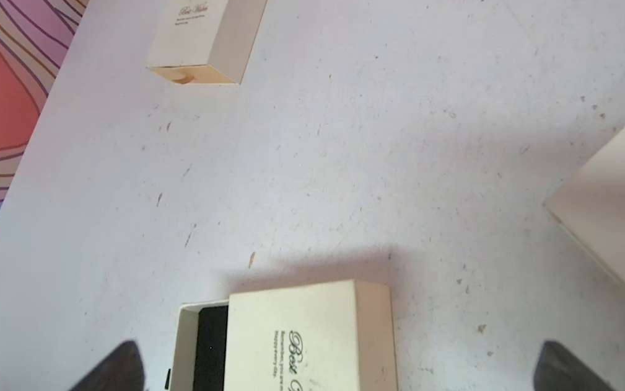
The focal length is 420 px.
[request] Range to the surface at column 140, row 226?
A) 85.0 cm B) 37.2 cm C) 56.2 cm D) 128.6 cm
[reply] B)
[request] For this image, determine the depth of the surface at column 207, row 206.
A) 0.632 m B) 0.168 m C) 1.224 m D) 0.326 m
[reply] D)
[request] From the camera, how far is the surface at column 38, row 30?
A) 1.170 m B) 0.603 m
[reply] B)
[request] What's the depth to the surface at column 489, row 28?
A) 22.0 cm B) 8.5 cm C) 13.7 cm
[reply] A)
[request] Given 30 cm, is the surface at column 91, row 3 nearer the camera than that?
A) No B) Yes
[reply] A)
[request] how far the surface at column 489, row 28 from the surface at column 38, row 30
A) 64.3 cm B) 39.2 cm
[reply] A)
